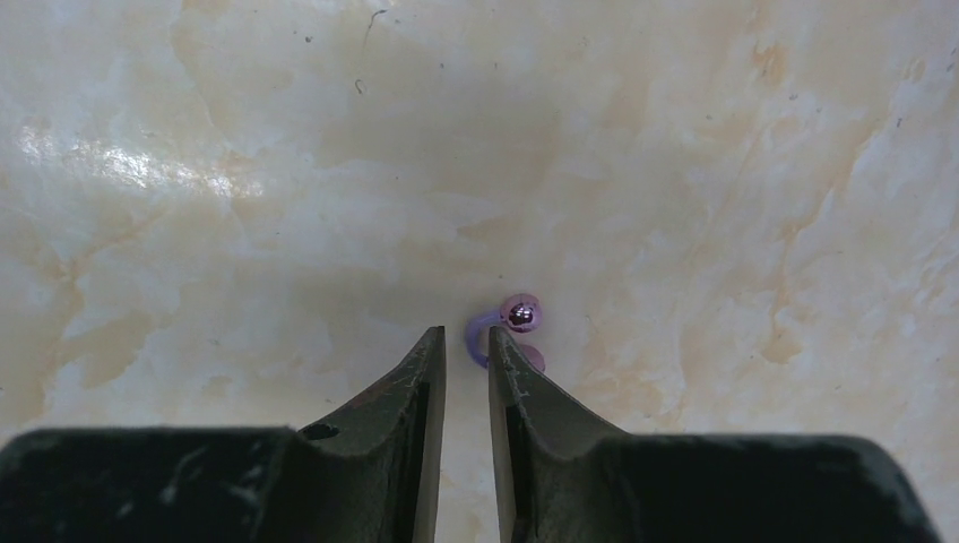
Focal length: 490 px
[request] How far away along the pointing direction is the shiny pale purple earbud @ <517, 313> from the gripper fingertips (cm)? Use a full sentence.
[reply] Depth-wise, along the approach, the shiny pale purple earbud @ <517, 313> lies in front of the fingers by 1.5 centimeters.
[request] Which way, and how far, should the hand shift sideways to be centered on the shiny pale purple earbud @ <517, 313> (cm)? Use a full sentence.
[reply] In the left-right direction, the shiny pale purple earbud @ <517, 313> is displaced from the claw by 1.7 centimeters to the right.
